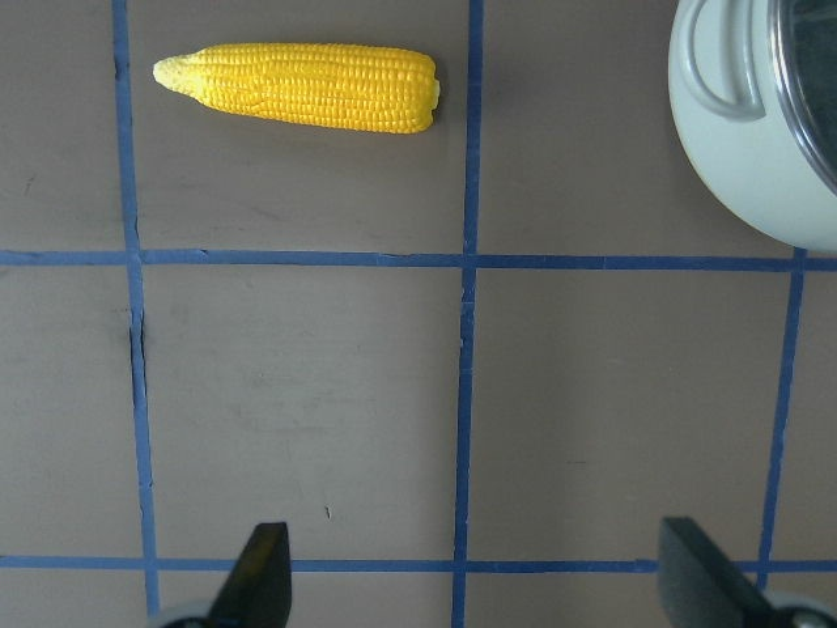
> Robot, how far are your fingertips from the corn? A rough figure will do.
Distance from the claw tips to the corn is estimated at 12 inches.
